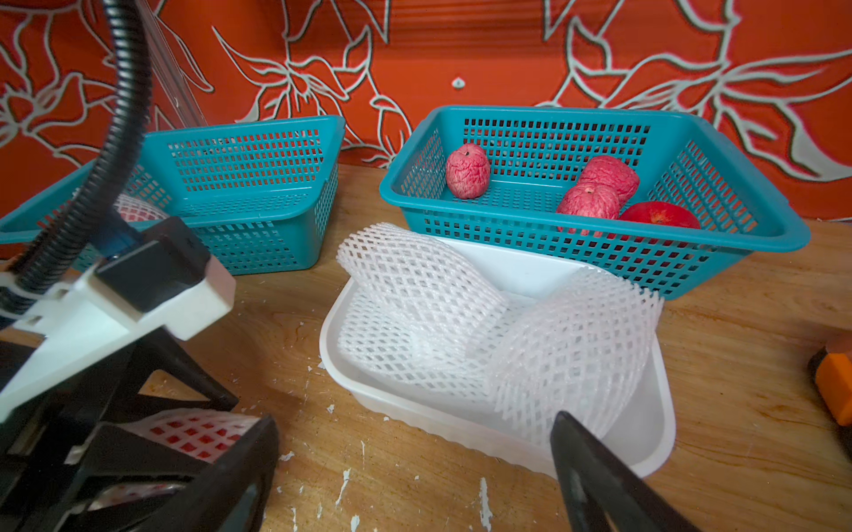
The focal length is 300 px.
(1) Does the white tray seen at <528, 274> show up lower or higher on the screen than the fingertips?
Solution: higher
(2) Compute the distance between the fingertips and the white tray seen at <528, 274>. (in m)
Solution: about 0.226 m
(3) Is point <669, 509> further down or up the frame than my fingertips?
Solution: down
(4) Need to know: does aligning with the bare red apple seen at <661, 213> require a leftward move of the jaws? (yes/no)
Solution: no
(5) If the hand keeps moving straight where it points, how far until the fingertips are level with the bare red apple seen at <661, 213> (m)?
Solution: about 0.234 m
